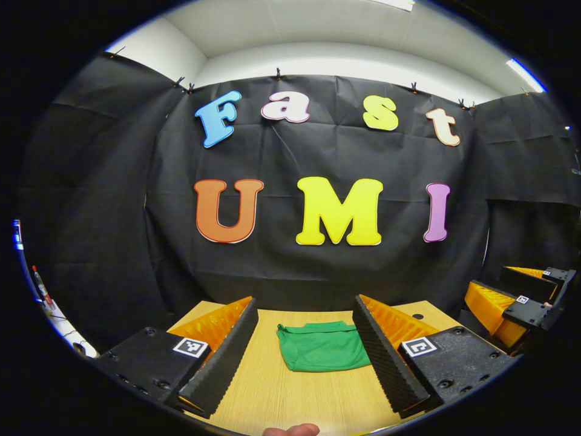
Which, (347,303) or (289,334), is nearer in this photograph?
(289,334)

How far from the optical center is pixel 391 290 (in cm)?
69.9

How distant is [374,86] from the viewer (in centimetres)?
72.0

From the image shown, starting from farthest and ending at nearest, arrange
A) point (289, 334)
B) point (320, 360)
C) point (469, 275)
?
point (469, 275), point (289, 334), point (320, 360)

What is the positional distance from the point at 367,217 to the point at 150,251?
939mm

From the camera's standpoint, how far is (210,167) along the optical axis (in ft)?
2.528

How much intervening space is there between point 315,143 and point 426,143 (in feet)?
1.775

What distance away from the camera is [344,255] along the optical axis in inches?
27.84

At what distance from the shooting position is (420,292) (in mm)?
688

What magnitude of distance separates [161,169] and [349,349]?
106.8 centimetres

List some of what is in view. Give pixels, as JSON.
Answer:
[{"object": "table", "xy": [299, 393]}]

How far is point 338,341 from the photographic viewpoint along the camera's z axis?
1.574 feet

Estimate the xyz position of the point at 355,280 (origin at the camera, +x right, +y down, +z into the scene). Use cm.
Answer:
(25.6, 28.4, 70.7)

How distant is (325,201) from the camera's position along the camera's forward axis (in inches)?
28.13

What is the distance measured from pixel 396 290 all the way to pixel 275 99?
1.139m

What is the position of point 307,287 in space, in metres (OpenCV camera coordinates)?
(0.061, 0.311, 0.718)

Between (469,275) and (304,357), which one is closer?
(304,357)

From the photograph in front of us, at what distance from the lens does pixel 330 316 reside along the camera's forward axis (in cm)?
66.2
